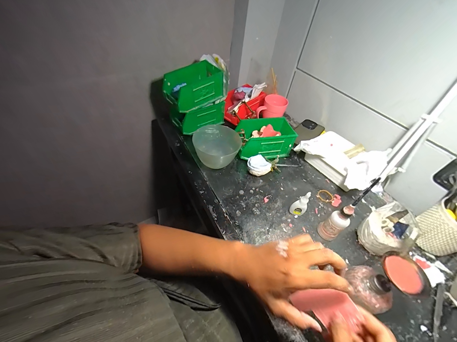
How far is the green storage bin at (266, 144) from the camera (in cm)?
61.6
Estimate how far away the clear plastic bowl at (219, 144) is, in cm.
56.1
